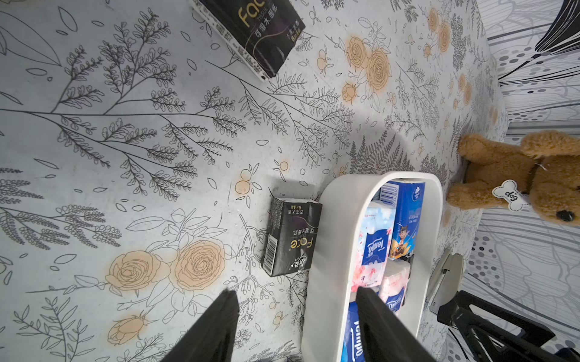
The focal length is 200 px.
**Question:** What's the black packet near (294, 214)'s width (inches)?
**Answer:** The black packet near (294, 214): about 2in.

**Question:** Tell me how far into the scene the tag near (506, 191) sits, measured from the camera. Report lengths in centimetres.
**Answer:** About 37cm from the camera.

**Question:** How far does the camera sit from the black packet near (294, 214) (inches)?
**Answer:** Close to 7in.

